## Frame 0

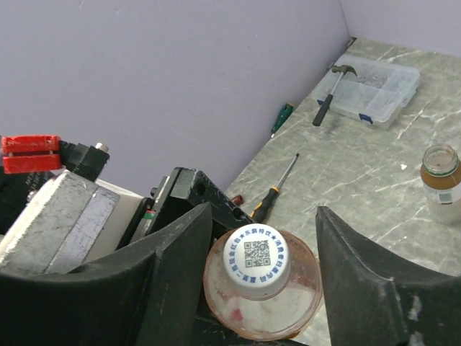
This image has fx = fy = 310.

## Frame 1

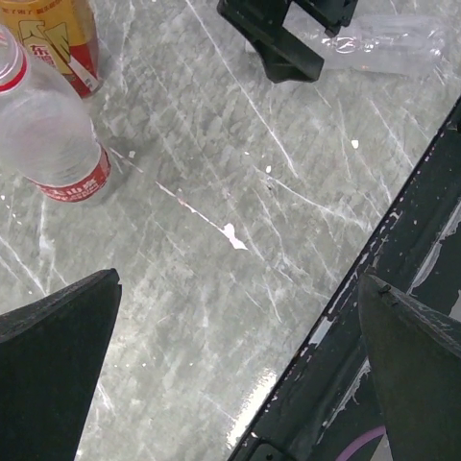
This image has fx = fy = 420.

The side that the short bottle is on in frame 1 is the left.
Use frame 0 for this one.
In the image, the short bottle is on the right.
